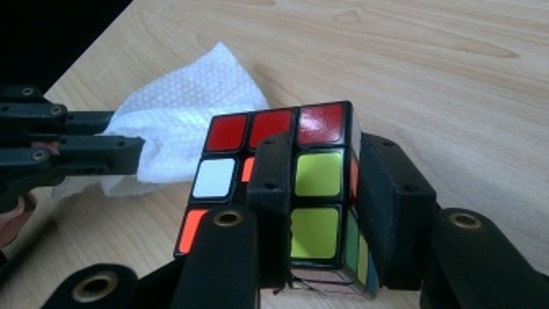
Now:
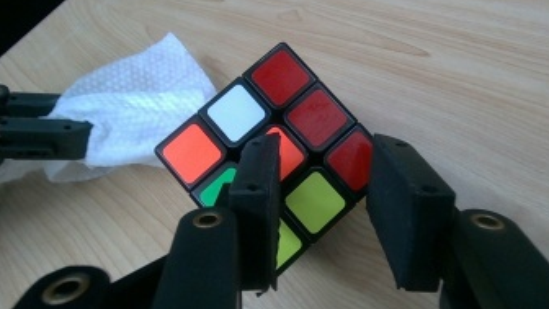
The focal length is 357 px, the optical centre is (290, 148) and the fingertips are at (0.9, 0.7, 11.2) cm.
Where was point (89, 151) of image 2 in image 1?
[140, 167]
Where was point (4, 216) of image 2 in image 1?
[69, 228]
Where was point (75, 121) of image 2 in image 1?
[128, 138]
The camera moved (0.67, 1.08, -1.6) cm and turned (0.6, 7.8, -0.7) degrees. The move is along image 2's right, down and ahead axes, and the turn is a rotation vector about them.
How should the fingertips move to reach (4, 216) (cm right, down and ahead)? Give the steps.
Match in image 1: (69, 228)
Lens distortion: small
Corrected for the turn = (69, 228) rotated by (-0.6, -7.8, 0.7) degrees = (-7, 237)
Shift in y = 237 - 216 = 21 px
Pixels from centre = 237 - 148 = 89 px
Depth = (focal length * move down - pixels from centre * move ahead) / shift = (357 * 1.08 - 89 * (-1.6)) / 21 = (385.56 - (-142.4)) / 21 = 527.96 / 21 = 25.1 cm
Right of the camera: about -20.4 cm
Down from the camera: about 4.9 cm
Offset = (right, down, depth) - fingertips = (-20.4, 4.9, 25.1) - (0.9, 0.7, 11.2) = (-21.3, 4.2, 13.9) cm
If I closed now, would that point be between the fingertips? no
